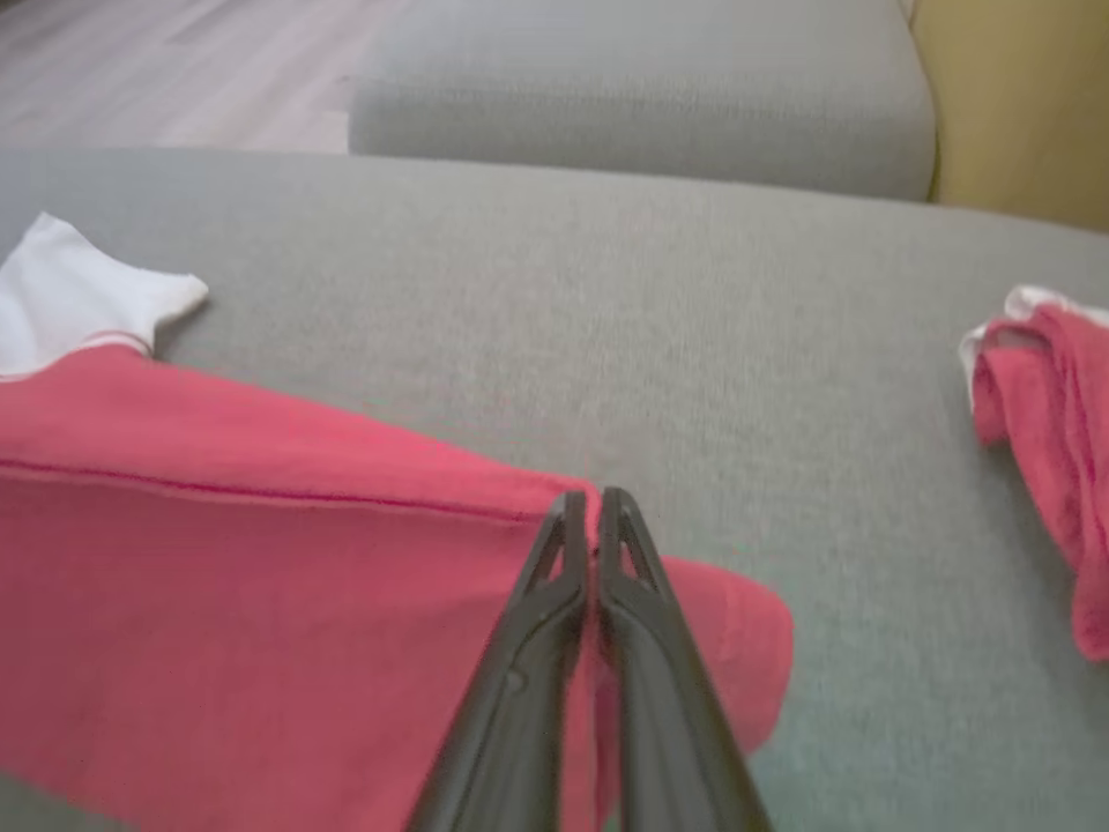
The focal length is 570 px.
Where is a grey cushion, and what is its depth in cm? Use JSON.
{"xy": [766, 90], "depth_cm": 47.1}
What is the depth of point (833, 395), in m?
0.23
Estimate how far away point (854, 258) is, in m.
0.29
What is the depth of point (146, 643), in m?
0.17
